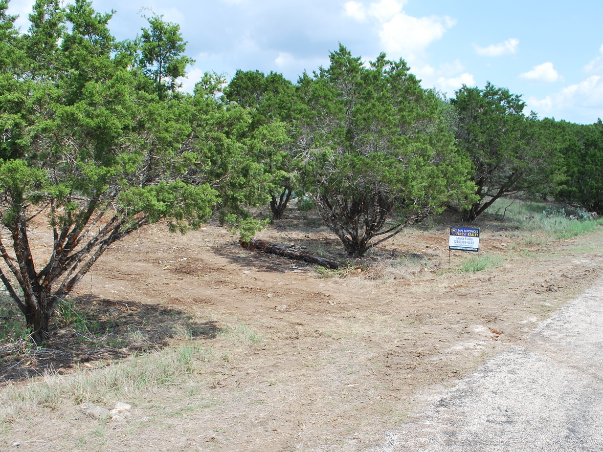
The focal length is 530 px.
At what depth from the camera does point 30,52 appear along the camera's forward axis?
25.0 ft

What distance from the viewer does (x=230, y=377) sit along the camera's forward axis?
634cm

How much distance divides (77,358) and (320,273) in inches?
286

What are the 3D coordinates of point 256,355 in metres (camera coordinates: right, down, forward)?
(-0.61, 1.80, 7.27)

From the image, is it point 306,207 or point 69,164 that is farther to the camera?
point 306,207

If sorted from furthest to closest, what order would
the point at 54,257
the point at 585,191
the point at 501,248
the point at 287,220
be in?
the point at 585,191, the point at 287,220, the point at 501,248, the point at 54,257

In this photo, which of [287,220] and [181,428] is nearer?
[181,428]

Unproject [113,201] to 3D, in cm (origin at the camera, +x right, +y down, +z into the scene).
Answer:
(-233, -30, 660)

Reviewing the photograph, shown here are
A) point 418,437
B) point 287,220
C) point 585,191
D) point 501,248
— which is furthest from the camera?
point 585,191

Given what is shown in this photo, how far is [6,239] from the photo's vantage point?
41.9ft

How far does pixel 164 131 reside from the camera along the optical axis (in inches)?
267

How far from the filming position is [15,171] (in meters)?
5.86

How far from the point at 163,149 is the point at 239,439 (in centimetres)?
400

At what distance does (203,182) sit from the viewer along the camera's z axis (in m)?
7.73

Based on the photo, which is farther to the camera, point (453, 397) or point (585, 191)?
point (585, 191)

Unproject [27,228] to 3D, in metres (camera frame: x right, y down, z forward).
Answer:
(-3.67, 0.04, 7.16)

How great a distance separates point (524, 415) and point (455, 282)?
7.80m

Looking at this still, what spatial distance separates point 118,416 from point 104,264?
8.61m

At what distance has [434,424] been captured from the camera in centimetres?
473

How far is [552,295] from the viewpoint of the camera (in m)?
10.2

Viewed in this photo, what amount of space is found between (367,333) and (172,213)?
354 centimetres

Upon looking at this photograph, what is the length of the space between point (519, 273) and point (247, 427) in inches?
401

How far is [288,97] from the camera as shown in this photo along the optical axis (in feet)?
57.0
